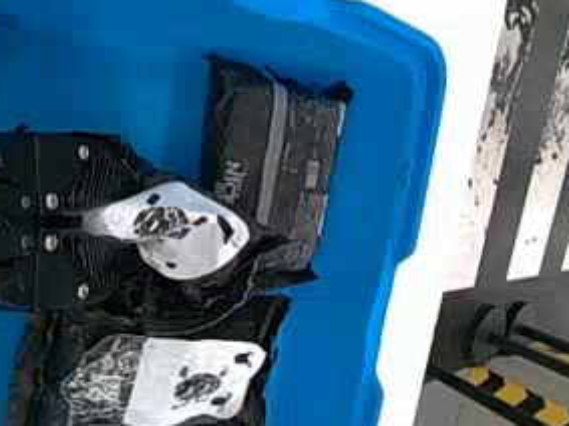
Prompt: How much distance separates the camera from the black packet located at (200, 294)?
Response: 20.4 cm

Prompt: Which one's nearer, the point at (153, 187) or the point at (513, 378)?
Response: the point at (153, 187)

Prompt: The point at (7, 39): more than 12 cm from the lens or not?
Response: yep

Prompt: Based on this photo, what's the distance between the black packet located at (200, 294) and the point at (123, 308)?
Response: 3.5 cm

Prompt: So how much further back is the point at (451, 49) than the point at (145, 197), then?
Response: 18.4 cm

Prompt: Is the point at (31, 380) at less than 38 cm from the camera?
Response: yep

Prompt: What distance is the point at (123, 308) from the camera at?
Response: 19.4 cm

